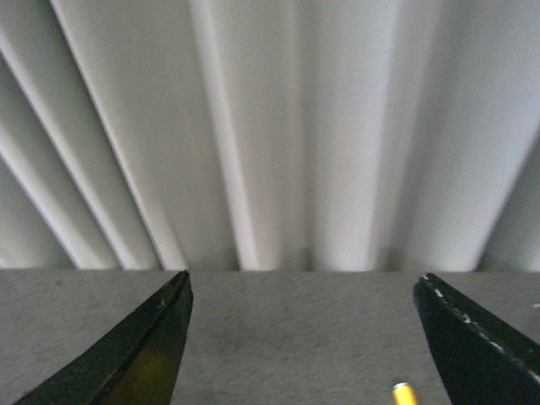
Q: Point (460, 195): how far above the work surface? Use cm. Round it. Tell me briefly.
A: Its height is 12 cm.
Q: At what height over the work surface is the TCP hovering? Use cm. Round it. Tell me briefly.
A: I'd estimate 29 cm.
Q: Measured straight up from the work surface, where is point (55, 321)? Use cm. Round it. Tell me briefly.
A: Its height is 0 cm.
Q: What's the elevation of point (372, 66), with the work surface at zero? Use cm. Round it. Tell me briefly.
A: Its height is 28 cm.
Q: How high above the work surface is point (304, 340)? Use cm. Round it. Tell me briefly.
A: Its height is 0 cm.
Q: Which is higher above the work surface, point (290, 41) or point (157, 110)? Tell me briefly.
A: It's point (290, 41).
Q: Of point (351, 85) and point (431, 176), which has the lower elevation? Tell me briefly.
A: It's point (431, 176).
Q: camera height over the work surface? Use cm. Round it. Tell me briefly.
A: The camera is at 37 cm.
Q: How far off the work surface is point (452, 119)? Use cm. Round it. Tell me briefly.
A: Its height is 20 cm.
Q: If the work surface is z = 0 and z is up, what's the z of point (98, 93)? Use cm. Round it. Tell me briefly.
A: Its height is 27 cm.
